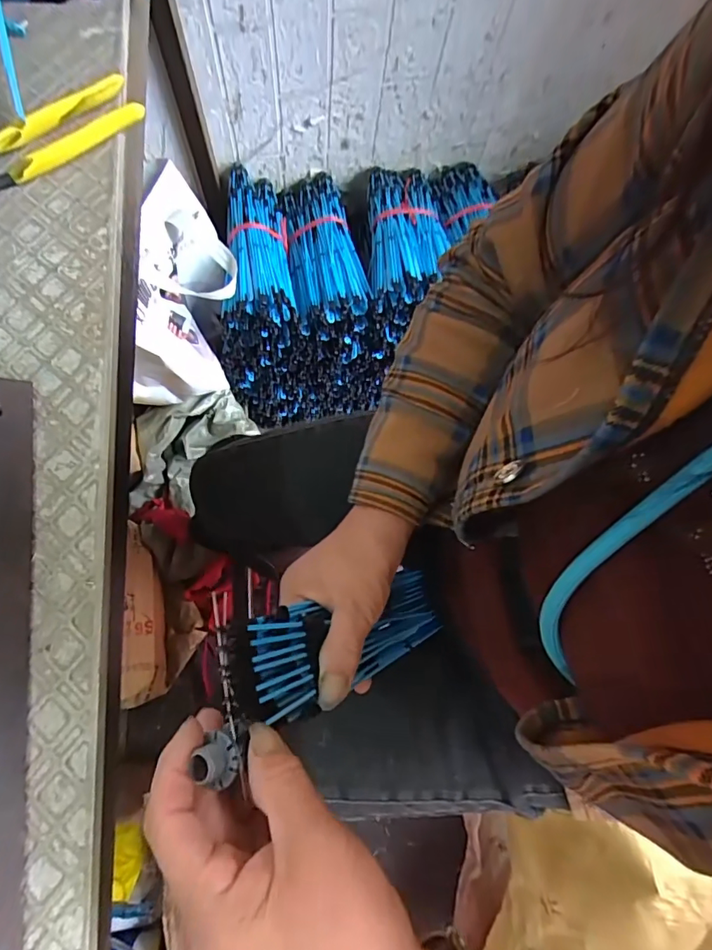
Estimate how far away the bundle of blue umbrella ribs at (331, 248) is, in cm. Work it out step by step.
Edge pixels: (304, 178), (338, 321)
Actual size ≈ 24.3 cm
Size in the image = sqrt((338 - 304)^2 + (321 - 178)^2) = 147 px
Focal length ≈ 480 px
Distance from the camera = focal length * actual size / size in the image = 480 * 24.3 / 147 = 79.3 cm
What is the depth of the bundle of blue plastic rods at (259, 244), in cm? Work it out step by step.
Edge pixels: (264, 179), (260, 314)
Actual size ≈ 22.1 cm
Size in the image = sqrt((264 - 260)^2 + (314 - 179)^2) = 135 px
Distance from the camera = focal length * actual size / size in the image = 480 * 22.1 / 135 = 78.6 cm
